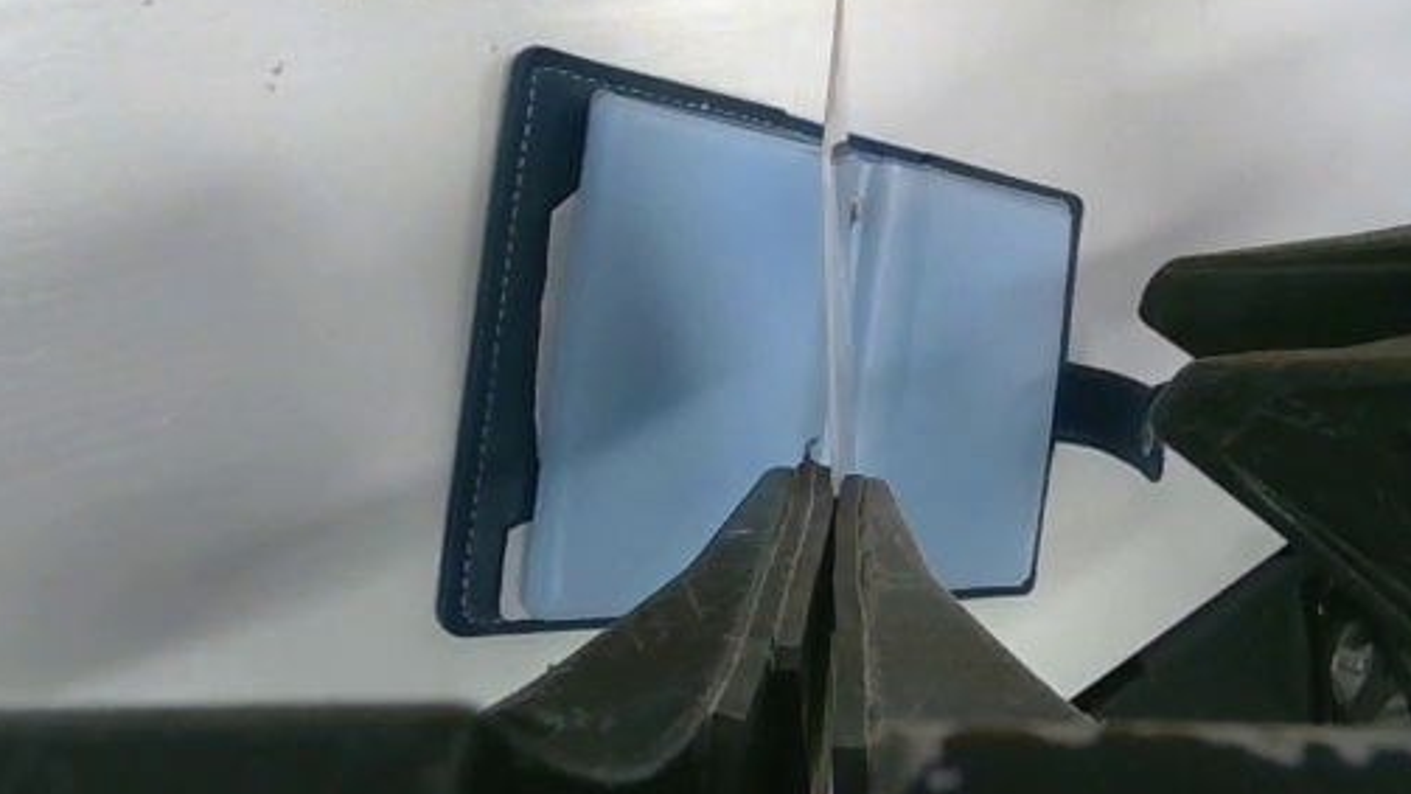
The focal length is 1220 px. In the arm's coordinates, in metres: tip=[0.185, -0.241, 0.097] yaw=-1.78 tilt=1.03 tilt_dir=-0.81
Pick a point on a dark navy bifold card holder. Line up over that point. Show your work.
Dark navy bifold card holder: at (646, 329)
Where the gripper would land: (515, 415)
Gap right in the picture ≈ 0.024 m
Gap up in the picture ≈ 0.014 m
Picture right, in the arm's axes = (cos(yaw), sin(yaw)) = (cos(-1.78), sin(-1.78)) = (-0.208, -0.978)
Picture up, in the arm's axes = (-sin(yaw), cos(yaw)) = (0.978, -0.208)
Move = gap right * picture right + gap up * picture up = 0.024 * (-0.208, -0.978) + 0.014 * (0.978, -0.208) = (0.009, -0.026) m
Target = tip + move = (0.185, -0.241) + (0.009, -0.026) = (0.194, -0.267) m
Distance to move = sqrt(0.009^2 + (-0.026)^2) = 0.028 m
Lined up to begin with (within 0.02 m)? 0.028 >= 0.02, so no
